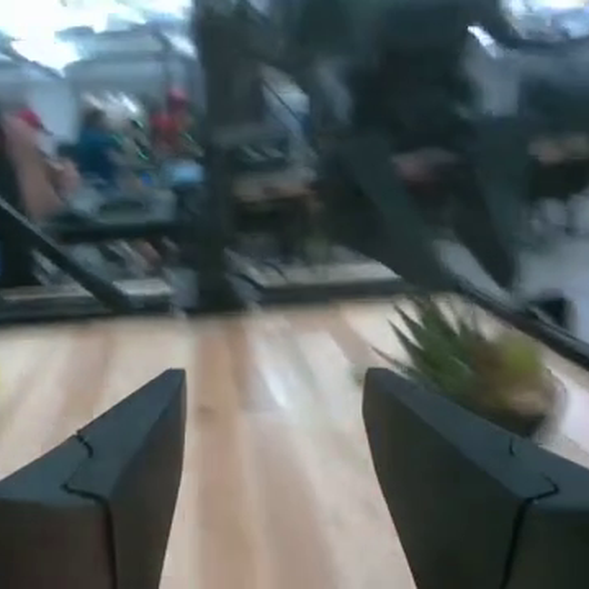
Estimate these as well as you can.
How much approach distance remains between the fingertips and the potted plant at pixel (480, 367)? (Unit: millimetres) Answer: 243 millimeters
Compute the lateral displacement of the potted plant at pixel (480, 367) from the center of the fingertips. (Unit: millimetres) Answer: 172 millimeters to the right
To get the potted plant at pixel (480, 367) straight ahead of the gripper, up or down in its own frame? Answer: down
